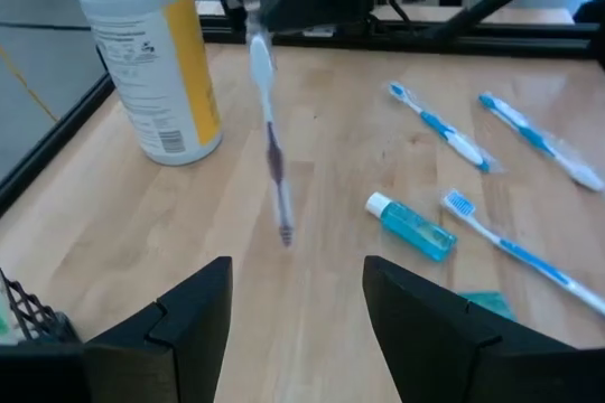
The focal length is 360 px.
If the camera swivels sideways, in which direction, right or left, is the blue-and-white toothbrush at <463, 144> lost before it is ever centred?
left
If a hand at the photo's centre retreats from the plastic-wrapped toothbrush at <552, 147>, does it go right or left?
left
